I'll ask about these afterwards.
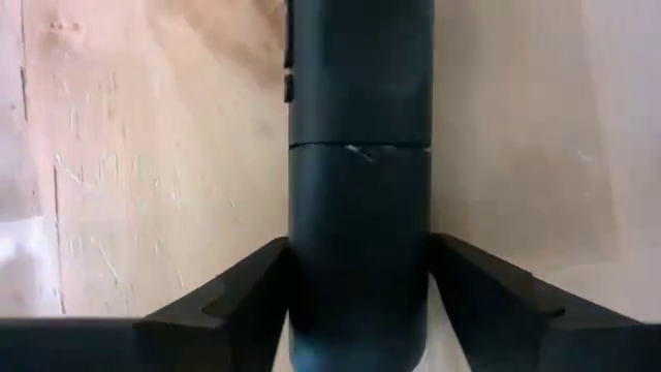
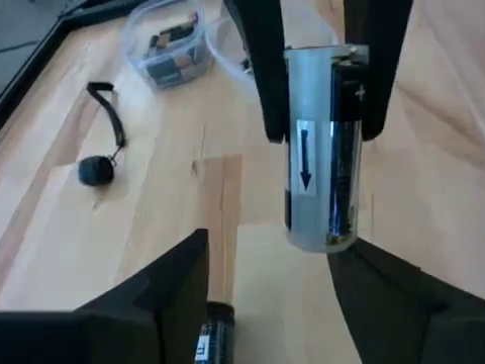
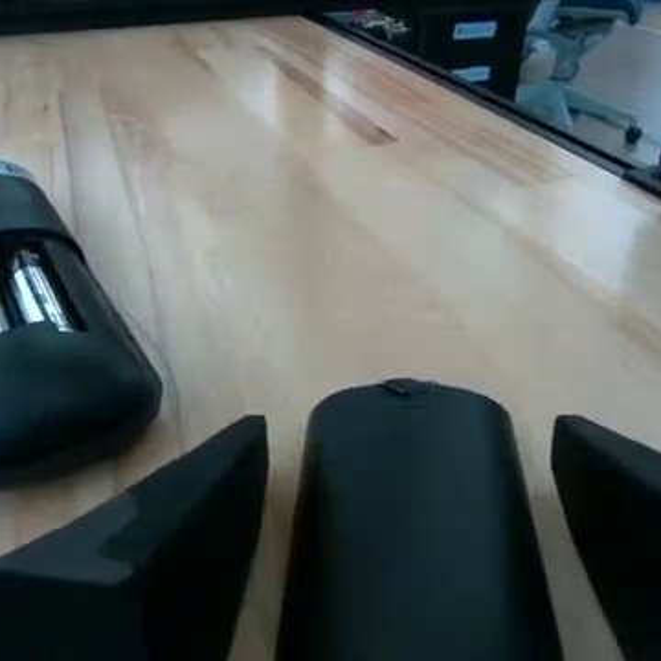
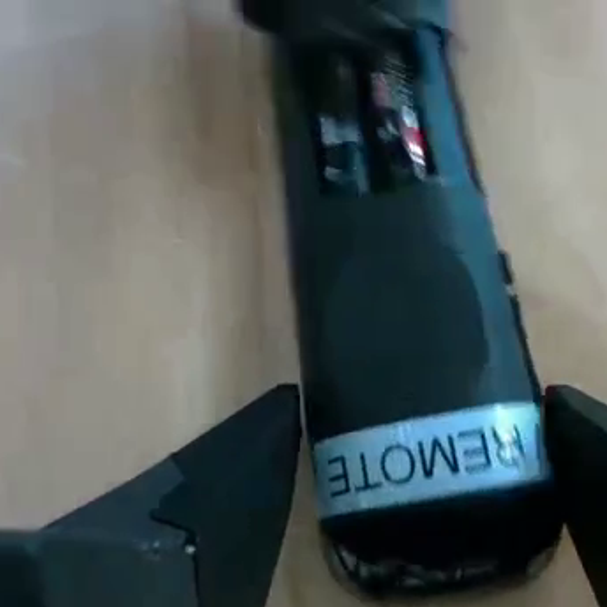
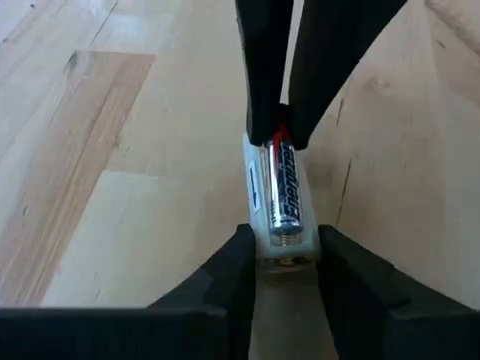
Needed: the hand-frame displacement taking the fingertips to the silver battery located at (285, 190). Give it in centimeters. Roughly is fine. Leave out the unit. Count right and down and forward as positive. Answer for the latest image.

0, -2, -1

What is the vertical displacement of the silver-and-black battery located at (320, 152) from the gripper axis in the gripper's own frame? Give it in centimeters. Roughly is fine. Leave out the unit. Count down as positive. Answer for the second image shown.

-4

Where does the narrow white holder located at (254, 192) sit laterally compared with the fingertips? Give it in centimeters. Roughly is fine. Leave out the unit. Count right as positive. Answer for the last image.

-1

